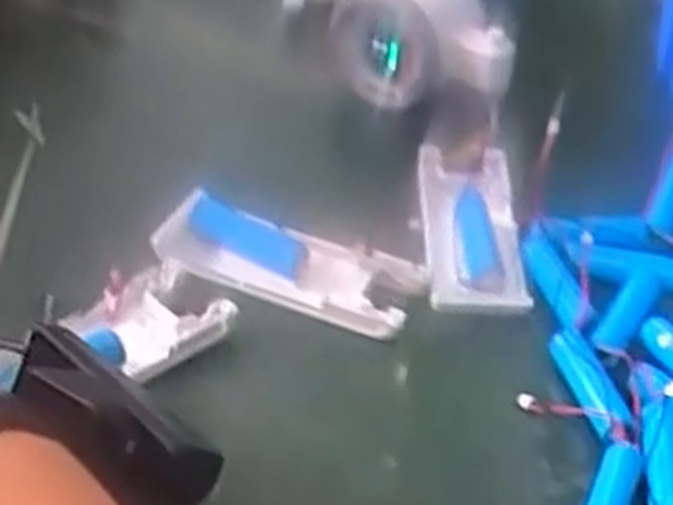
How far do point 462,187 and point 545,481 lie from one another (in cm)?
16.3

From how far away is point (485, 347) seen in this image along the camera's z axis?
46.3cm

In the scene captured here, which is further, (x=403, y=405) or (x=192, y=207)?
(x=192, y=207)

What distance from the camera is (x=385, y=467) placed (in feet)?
1.362

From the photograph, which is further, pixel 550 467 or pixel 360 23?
pixel 360 23

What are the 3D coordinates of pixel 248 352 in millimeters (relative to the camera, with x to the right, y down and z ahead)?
(-33, 37, 455)

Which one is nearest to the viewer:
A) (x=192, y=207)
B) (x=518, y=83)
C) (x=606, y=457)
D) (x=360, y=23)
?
(x=606, y=457)

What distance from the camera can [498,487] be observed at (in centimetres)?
41.2

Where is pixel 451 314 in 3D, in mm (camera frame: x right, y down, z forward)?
(45, 24, 473)

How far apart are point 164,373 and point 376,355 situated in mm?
80

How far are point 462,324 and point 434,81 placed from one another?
0.480 ft

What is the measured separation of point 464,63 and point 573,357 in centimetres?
18.0

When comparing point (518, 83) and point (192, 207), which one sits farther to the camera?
point (518, 83)

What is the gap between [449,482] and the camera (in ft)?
1.351

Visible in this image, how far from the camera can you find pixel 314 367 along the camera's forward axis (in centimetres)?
45.3

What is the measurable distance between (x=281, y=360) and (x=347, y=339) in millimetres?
29

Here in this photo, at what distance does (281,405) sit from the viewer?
0.434m

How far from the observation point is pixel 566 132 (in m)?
0.773

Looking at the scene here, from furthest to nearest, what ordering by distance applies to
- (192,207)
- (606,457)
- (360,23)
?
(360,23), (192,207), (606,457)

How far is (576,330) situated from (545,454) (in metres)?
0.056

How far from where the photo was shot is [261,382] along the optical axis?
442 millimetres

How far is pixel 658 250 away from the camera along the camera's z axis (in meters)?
0.500

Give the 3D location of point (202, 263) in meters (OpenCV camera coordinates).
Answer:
(-0.053, 0.005, 0.490)
